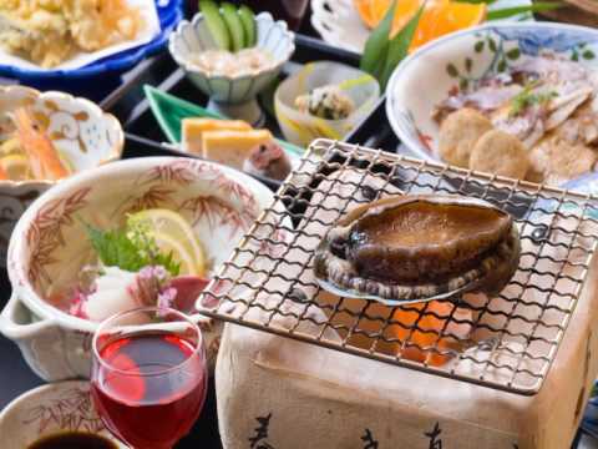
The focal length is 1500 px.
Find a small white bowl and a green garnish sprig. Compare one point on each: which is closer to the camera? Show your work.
Small white bowl: at (232, 86), depth ≈ 100.2 cm
Green garnish sprig: at (130, 248), depth ≈ 81.0 cm
Depths: 81.0 < 100.2
Closer: green garnish sprig
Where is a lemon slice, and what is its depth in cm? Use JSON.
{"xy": [173, 233], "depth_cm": 84.4}
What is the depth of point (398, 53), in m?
1.037
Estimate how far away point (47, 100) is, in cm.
92.7
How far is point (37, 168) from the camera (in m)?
0.880
